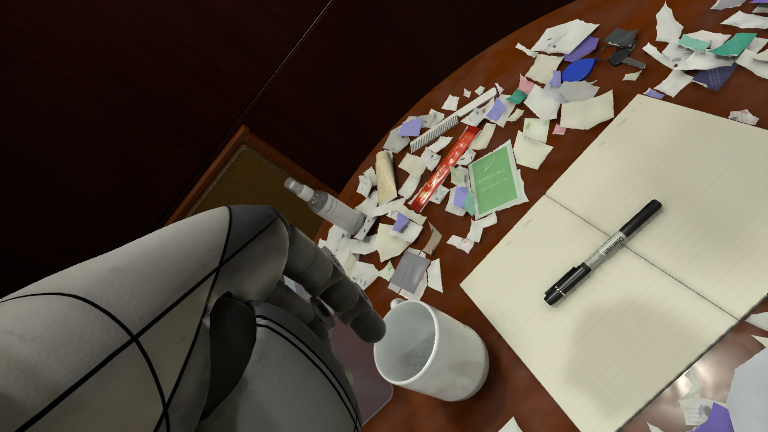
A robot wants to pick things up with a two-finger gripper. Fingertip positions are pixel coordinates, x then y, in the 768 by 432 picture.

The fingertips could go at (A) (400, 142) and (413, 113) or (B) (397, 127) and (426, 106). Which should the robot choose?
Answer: A

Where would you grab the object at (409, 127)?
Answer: [[397, 138], [427, 118]]

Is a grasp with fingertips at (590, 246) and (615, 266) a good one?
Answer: Yes

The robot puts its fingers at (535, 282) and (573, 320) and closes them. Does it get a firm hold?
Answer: No

